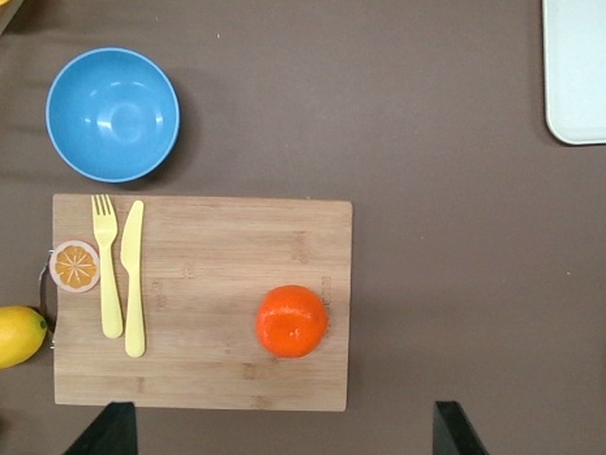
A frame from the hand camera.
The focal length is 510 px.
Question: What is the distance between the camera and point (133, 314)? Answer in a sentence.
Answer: Point (133, 314) sits 56.4 cm from the camera.

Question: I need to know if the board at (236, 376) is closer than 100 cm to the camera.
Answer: yep

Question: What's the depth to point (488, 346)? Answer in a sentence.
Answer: The distance from the camera to point (488, 346) comes out to 57.8 cm.

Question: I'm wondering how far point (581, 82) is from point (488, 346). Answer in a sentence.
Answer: The 3D distance between point (488, 346) and point (581, 82) comes to 31.7 cm.

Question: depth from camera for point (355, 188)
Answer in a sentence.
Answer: Along the camera's viewing axis, point (355, 188) is 56.8 cm out.

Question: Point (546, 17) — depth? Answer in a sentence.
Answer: The distance from the camera to point (546, 17) comes out to 55.0 cm.

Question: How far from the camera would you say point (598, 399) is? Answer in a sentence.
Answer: The z-distance from the camera to point (598, 399) is 58.2 cm.

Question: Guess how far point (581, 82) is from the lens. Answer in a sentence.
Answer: Relative to the camera, point (581, 82) sits at a depth of 55.4 cm.

